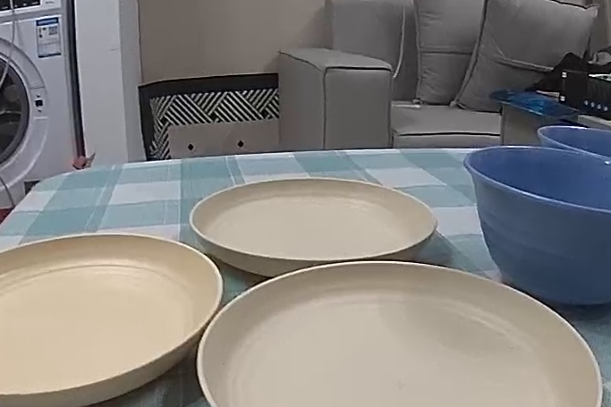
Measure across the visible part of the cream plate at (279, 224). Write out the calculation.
Physical size ≈ 19.4 cm
Opposite edges: (199, 238), (425, 205)
Size in pixels = √((425 − 199)² + (238 − 205)²) = 228 px
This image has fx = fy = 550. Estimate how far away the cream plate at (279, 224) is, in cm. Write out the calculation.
Depth = focal length × physical size ÷ size in pixels = 550 × 19.4 ÷ 228 = 46.8 cm
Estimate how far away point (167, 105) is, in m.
1.99
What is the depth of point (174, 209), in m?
0.54
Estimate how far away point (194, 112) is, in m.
2.02
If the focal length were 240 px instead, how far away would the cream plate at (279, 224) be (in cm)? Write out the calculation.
Depth = focal length × physical size ÷ size in pixels = 240 × 19.4 ÷ 228 = 20.4 cm
